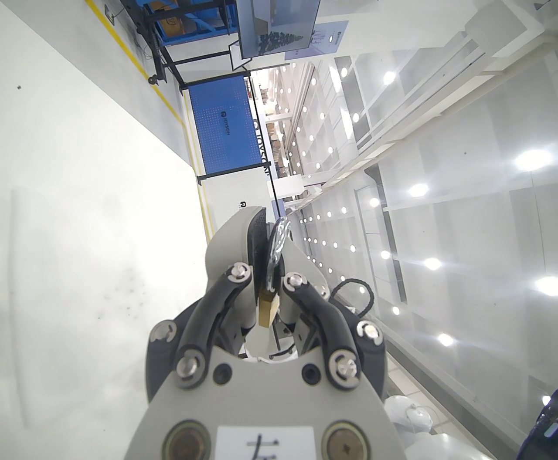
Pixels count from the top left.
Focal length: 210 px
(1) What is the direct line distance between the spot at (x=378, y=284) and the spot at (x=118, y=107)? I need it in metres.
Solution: 7.365 m
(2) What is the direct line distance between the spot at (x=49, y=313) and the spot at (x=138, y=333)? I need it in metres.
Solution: 0.145 m
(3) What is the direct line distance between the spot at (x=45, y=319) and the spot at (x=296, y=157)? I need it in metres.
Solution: 8.032 m
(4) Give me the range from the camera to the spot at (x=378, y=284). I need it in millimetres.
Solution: 6458 mm
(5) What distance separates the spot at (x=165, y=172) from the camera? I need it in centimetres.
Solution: 49.0 cm
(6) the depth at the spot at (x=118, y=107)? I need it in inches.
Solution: 13.4 in
